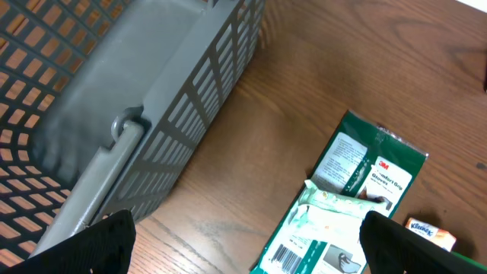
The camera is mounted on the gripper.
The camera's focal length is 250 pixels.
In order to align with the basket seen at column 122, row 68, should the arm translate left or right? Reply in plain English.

Aligning the TCP with the basket seen at column 122, row 68 requires a shift to the left.

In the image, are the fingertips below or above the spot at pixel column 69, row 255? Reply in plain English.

In the image, the fingertips are above the spot at pixel column 69, row 255.

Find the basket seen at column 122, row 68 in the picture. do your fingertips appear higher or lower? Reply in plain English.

In the picture, the fingertips appear lower than the basket seen at column 122, row 68.

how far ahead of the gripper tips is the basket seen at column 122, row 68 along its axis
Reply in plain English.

In the pointing direction, the distance still to close between the jaws and the basket seen at column 122, row 68 is 13.4 inches.

